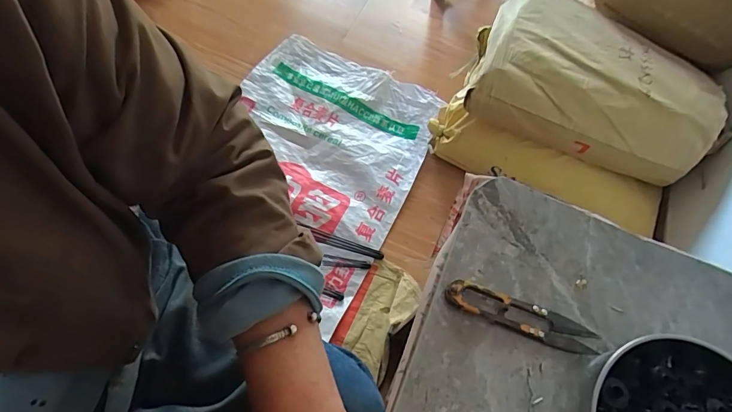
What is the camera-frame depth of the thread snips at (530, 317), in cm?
31.3
